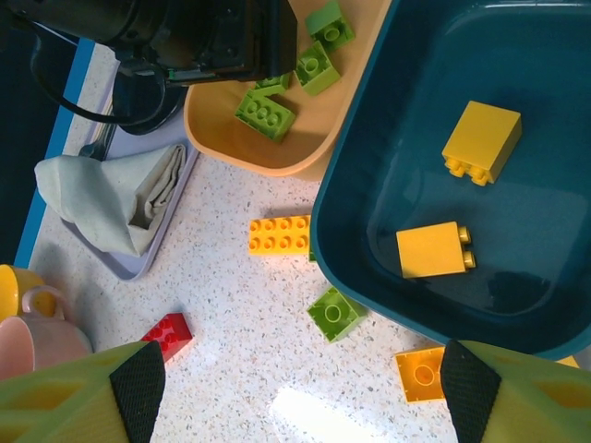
How far away from the fingertips is the small green lego at pixel (335, 313) (centimeters)? Round it. Reply in plain English.
The distance from the fingertips to the small green lego at pixel (335, 313) is 19 cm.
How deep is the long yellow lego at pixel (487, 133) relative to the fingertips, in the gripper's pointing direction (centimeters)? Round it. Reply in plain English.
The approach-axis offset between the TCP and the long yellow lego at pixel (487, 133) is 16 cm.
how far forward along the tool axis is the lavender tray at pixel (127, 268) relative to the finger tips
Answer in centimeters. Round it. Reply in plain English.
The forward offset of the lavender tray from the gripper's fingertips along the gripper's pointing direction is 29 cm.
How much lateral travel brings the tool tip in line with the long yellow lego at pixel (487, 133) (centimeters)? Round it. Reply in plain English.
The TCP must translate sideways to align with the long yellow lego at pixel (487, 133), by 12 cm to the right.
how far do I still have to push forward to be even with the pale cloth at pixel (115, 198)
Answer in centimeters. Round it. Reply in plain English.
Measured along the approach axis, the fingertips are short of the pale cloth by 34 cm.
